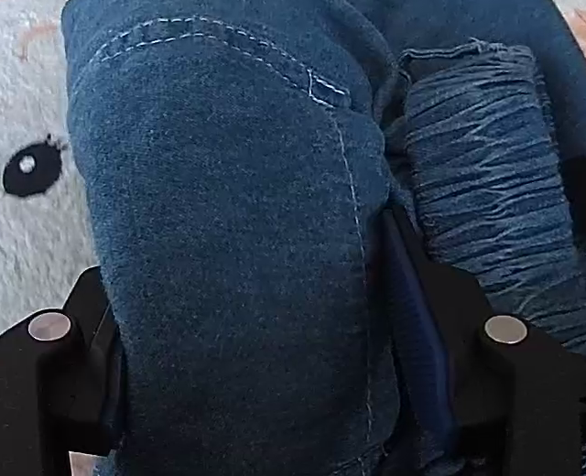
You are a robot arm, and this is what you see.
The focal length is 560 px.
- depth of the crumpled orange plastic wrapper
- not in view
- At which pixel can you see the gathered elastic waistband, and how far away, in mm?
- (x=487, y=162), 129 millimeters
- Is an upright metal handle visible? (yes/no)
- no
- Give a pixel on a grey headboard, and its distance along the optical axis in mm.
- no grey headboard in this image
